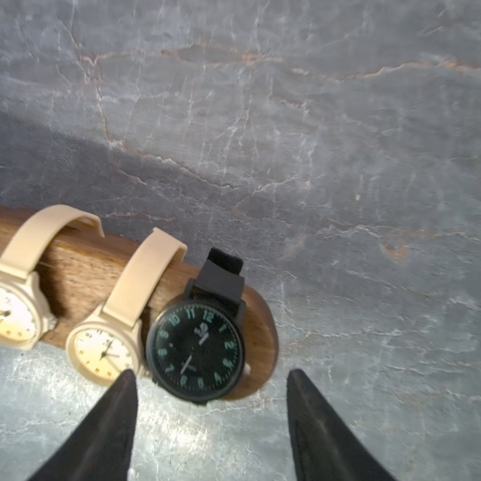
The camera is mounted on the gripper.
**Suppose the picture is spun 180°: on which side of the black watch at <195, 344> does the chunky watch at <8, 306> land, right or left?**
right

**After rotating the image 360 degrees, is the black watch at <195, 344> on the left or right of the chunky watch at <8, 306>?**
right

